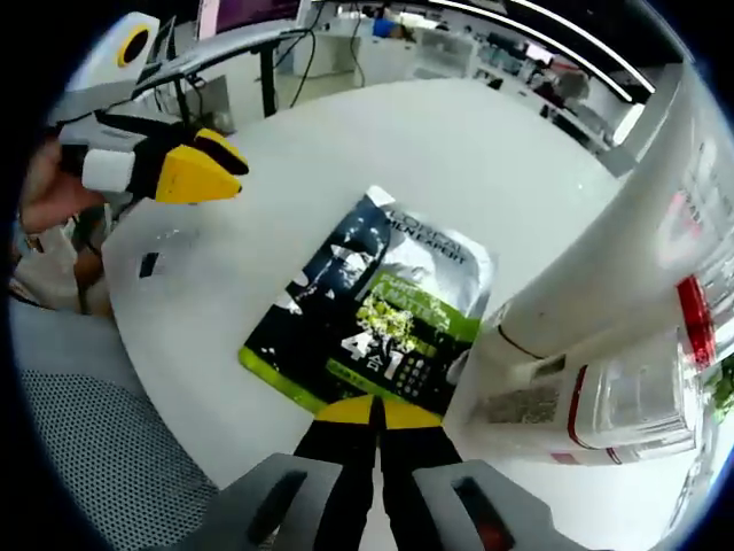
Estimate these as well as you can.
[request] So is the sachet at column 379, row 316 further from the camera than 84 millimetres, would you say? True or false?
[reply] True.
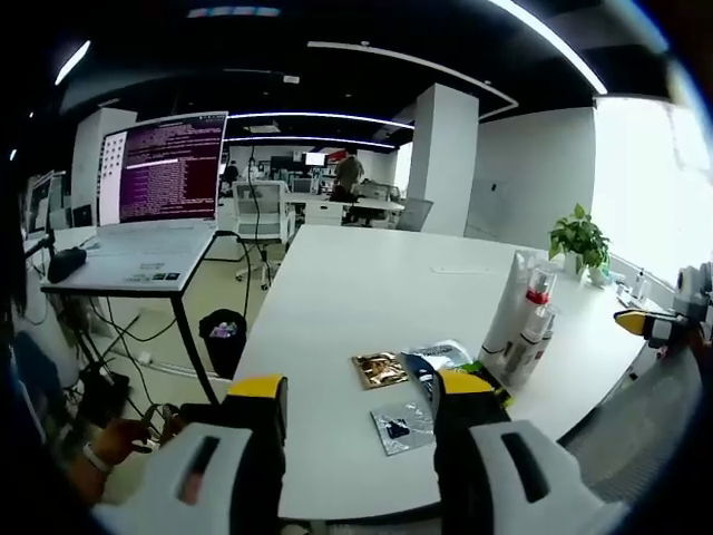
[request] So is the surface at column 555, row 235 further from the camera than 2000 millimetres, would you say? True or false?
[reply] False.
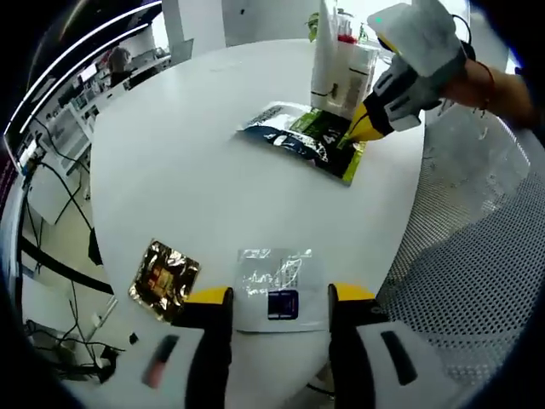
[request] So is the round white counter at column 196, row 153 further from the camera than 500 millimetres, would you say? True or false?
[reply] False.
